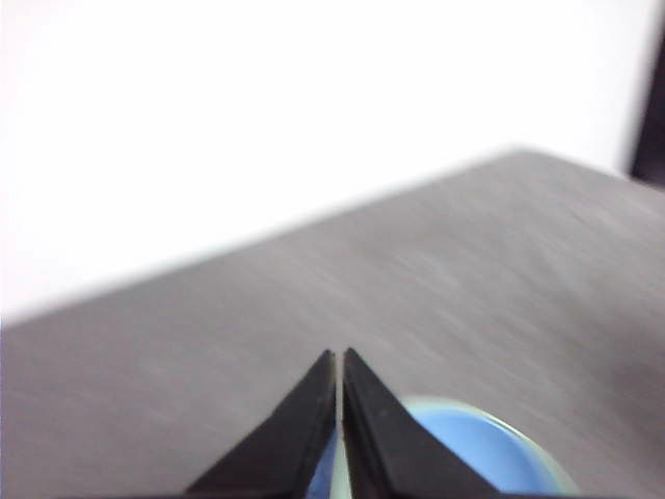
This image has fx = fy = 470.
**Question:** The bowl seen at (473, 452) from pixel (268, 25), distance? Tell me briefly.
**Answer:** Roughly 57.9 cm.

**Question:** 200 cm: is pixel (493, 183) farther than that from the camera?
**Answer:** Nope

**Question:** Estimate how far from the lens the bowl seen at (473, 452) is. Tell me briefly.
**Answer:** 40.4 cm.

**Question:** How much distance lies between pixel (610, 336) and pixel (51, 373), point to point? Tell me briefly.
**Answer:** Just about 66.8 cm.

